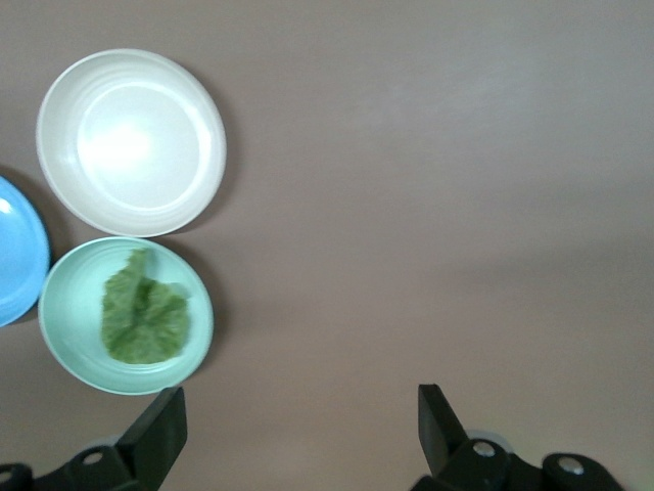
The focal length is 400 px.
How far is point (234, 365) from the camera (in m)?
0.51
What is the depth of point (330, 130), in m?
0.45
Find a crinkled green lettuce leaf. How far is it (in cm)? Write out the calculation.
Location: (144, 312)
Endpoints: (103, 306), (186, 306)
Span in the image = 186 - 103 = 83 px
Real span: about 9.8 cm
Distance from the camera = focal length * real span / span in the image = 400 * 9.8 / 83 = 47.2 cm
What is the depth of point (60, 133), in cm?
42.6
